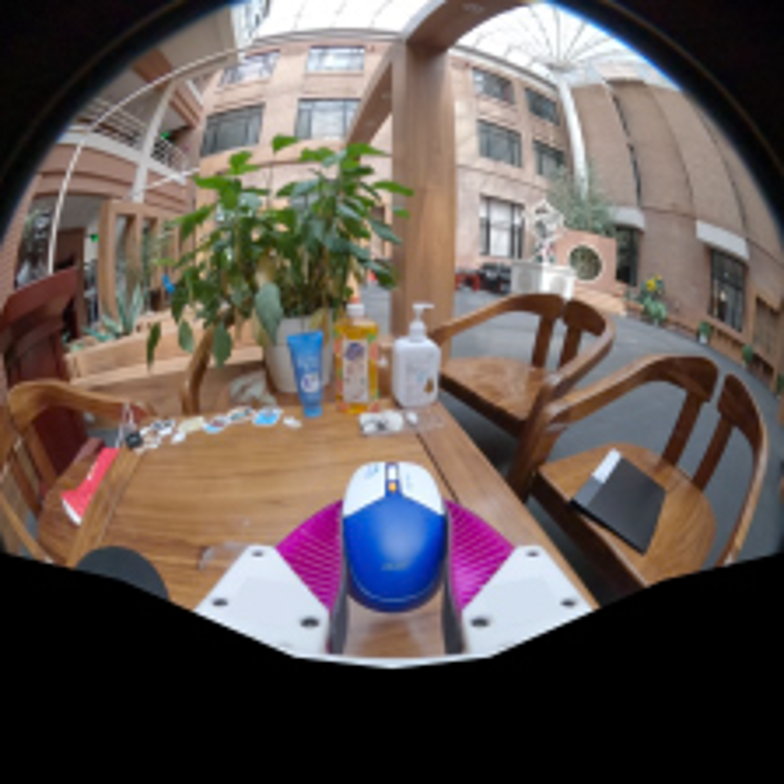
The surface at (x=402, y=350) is 0.115 meters above the tabletop.
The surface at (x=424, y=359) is 0.096 meters above the tabletop.
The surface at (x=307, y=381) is 0.069 meters above the tabletop.
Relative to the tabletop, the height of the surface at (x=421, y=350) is 0.114 meters.
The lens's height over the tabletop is 0.291 meters.
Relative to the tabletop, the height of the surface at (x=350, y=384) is 0.059 meters.
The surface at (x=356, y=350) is 0.123 meters above the tabletop.
